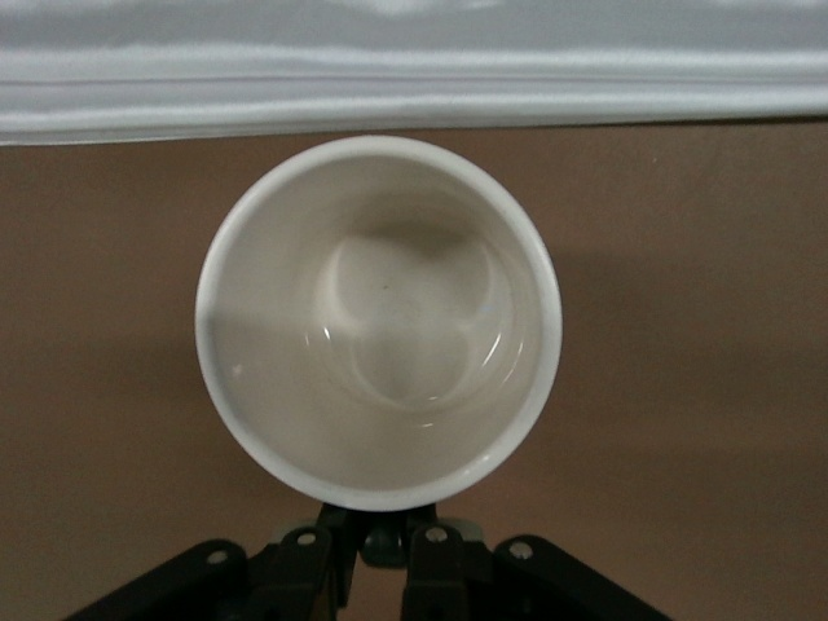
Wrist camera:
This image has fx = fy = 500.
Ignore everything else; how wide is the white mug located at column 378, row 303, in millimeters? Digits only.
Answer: 100
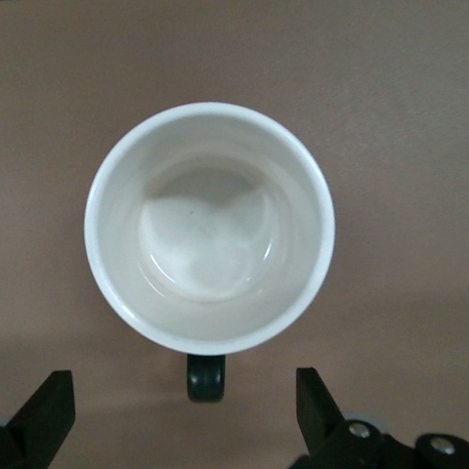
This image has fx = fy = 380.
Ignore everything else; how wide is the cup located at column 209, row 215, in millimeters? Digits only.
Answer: 113
